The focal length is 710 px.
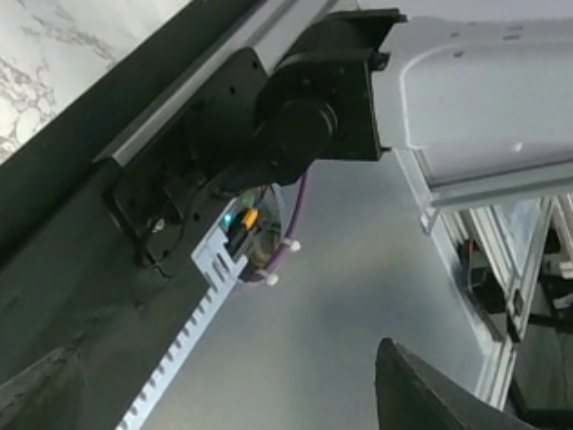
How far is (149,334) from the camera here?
424mm

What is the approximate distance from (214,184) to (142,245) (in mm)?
70

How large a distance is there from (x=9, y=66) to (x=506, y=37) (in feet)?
0.844

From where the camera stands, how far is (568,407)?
3.896 meters

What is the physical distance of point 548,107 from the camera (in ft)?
1.182

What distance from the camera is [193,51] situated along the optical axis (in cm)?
52.0

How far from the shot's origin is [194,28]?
20.60 inches

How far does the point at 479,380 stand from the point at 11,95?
2.180 ft

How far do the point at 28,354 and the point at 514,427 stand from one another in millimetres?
307

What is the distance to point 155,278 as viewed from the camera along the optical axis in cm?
43.6

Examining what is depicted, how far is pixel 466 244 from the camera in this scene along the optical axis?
874 mm

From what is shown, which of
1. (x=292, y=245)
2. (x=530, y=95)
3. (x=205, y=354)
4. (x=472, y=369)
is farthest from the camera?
(x=472, y=369)

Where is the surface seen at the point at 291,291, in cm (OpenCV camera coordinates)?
(0.3, 6.0, 56.0)

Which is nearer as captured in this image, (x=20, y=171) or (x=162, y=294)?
(x=20, y=171)

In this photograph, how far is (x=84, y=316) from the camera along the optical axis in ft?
1.270

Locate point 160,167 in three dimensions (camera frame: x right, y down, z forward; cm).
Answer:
(-8.0, -2.9, 44.8)

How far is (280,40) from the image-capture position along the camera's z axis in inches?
23.83

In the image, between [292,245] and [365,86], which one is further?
[292,245]

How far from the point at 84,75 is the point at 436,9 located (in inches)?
16.12

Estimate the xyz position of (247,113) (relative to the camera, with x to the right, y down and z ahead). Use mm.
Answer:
(-25, -62, 447)

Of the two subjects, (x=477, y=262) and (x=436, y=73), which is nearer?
(x=436, y=73)

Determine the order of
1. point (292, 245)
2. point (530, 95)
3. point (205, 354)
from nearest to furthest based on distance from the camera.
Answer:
point (530, 95)
point (205, 354)
point (292, 245)

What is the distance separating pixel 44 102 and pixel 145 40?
4.14 inches
